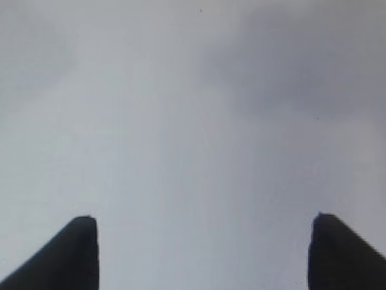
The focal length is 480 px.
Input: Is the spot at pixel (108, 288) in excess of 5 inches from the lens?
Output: yes
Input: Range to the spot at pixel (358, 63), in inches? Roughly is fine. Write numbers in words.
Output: eleven inches
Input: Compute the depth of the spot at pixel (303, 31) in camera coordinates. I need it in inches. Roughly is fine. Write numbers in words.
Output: eleven inches
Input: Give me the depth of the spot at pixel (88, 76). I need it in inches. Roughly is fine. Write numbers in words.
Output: eleven inches
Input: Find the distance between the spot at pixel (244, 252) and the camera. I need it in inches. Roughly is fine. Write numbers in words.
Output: eleven inches
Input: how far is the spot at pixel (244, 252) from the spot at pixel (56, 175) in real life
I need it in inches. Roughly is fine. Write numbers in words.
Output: five inches
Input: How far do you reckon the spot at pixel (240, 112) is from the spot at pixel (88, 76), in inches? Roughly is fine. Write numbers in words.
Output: four inches
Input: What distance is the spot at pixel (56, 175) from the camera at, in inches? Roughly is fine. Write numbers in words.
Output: eleven inches
